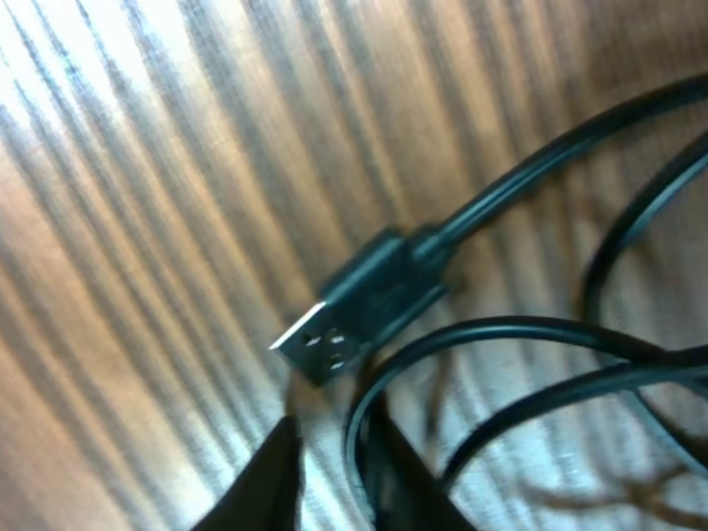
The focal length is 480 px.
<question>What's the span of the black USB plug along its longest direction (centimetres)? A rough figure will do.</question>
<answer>4 centimetres</answer>
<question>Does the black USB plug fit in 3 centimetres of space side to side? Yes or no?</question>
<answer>Yes</answer>
